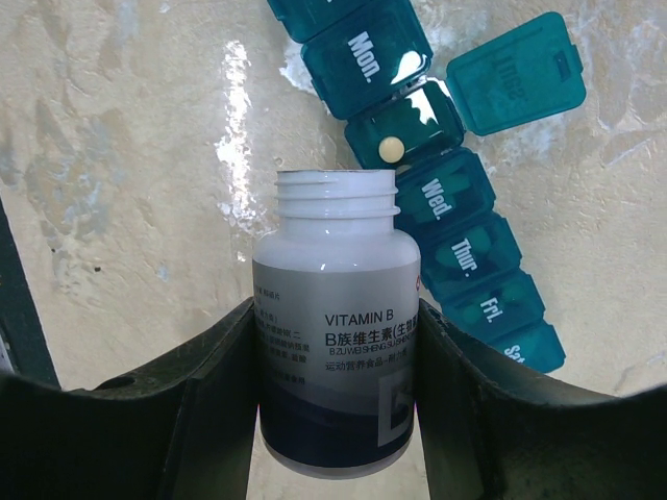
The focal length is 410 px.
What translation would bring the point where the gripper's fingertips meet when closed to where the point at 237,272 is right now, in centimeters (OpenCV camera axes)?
(-4.9, -1.0, 4.9)

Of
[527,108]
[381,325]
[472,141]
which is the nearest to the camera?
[381,325]

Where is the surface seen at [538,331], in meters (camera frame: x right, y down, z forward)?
(0.087, 0.033, 0.180)

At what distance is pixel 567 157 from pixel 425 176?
2.65 inches

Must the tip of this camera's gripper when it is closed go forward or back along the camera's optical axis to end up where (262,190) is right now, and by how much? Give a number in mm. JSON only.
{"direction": "forward", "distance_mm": 32}

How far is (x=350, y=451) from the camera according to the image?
11.0 cm

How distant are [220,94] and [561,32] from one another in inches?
4.82

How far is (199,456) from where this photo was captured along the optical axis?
0.074 meters

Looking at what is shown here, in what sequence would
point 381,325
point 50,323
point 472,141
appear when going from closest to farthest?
point 381,325 < point 472,141 < point 50,323

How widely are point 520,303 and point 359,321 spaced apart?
0.330ft

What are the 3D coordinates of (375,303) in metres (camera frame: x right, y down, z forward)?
(0.009, 0.012, 0.105)

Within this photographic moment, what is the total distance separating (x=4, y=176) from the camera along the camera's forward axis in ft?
0.598

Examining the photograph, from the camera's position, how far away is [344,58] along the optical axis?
0.451 feet

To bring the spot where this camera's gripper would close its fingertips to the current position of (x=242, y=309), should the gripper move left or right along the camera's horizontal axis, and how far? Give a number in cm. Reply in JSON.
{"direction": "left", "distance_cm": 2.9}

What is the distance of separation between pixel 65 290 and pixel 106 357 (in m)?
0.043

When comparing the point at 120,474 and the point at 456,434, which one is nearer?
the point at 120,474

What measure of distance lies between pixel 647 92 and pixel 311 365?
16.8 cm

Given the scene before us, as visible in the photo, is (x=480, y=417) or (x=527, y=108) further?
(x=527, y=108)

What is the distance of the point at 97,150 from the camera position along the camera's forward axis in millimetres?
176

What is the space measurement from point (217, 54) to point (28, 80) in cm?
8.0

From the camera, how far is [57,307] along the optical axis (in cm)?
21.0

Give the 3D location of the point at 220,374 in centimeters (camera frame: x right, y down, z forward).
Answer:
(-2.6, 2.5, 8.7)

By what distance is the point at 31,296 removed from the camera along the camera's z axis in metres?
0.210

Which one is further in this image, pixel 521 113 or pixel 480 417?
pixel 521 113

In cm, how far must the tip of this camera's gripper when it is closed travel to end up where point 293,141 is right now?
7.3

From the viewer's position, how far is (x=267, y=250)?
111mm

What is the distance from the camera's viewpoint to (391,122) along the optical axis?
150 millimetres
